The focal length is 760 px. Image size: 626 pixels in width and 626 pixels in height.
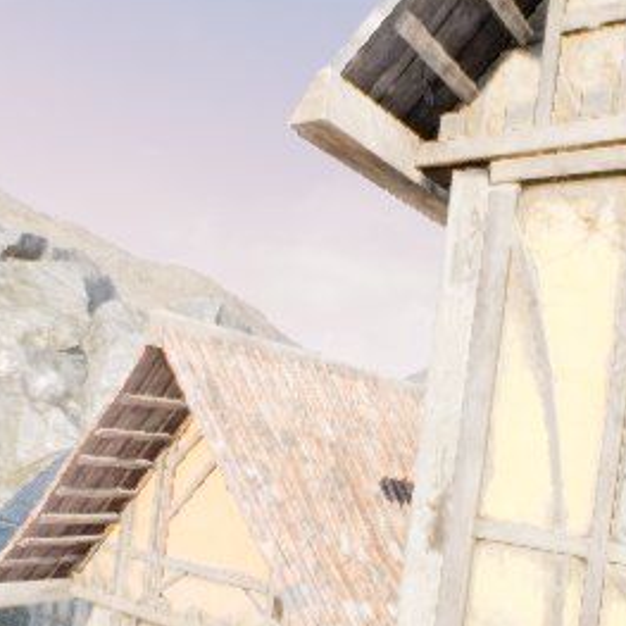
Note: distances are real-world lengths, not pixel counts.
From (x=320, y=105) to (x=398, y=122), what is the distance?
0.61m

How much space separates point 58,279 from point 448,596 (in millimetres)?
44565

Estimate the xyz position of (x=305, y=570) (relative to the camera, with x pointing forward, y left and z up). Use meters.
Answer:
(5.92, 0.05, -2.10)

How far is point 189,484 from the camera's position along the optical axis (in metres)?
7.88

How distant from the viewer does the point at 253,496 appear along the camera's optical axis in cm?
620

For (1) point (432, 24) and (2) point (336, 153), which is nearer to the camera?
(1) point (432, 24)

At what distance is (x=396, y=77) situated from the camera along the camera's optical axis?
421 centimetres

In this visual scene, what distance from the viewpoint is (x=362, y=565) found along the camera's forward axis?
6672 millimetres

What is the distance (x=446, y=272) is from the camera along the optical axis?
4.38 metres

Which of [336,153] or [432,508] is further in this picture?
[336,153]

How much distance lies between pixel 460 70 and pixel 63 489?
555 cm

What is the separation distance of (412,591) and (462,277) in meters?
1.78

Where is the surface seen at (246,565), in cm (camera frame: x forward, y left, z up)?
(715, 64, -247)

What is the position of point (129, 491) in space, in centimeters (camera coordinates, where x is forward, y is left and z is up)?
(825, 195, -198)

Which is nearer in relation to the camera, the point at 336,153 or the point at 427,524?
the point at 427,524

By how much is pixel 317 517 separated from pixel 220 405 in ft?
4.31

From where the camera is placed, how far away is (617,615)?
3.28 m

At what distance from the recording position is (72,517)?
8005mm

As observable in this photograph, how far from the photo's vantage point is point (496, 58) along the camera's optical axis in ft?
14.6

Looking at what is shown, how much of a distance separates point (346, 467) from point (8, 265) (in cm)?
4121

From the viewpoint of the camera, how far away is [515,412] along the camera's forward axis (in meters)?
3.89
